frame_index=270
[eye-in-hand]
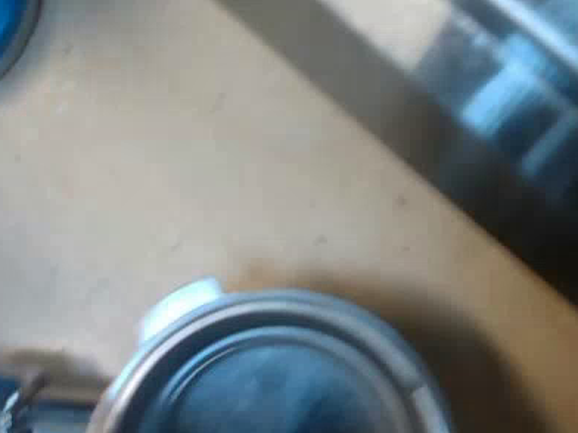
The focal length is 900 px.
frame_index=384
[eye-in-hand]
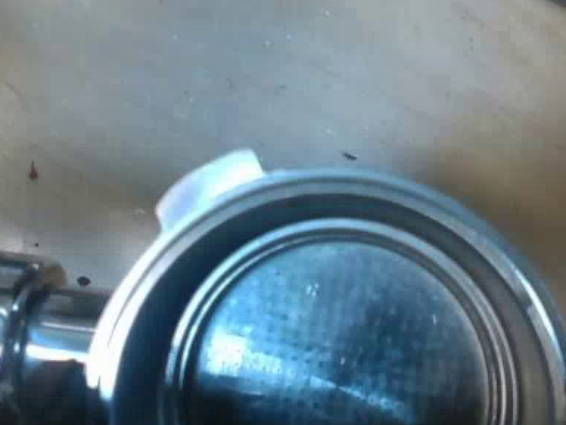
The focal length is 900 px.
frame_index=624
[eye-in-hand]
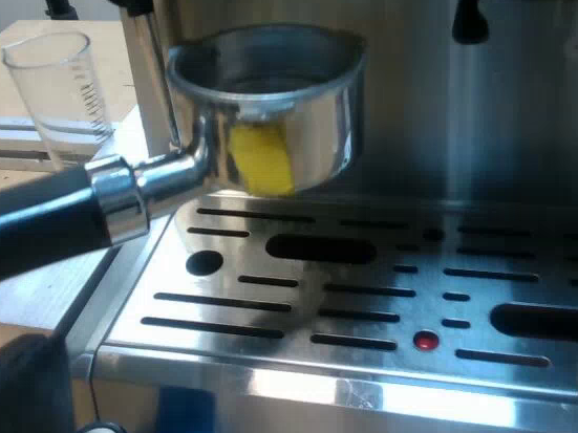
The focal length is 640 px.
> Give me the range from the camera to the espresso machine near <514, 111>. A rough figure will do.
30 centimetres
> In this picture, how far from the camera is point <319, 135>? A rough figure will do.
18 centimetres
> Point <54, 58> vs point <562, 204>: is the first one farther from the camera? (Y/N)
Y
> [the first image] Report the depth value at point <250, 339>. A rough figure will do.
16 centimetres
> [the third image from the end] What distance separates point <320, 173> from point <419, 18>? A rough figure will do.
6 centimetres
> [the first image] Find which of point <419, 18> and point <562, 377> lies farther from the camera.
point <562, 377>
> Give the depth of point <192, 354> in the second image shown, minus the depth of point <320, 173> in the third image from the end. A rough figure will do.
-7 centimetres
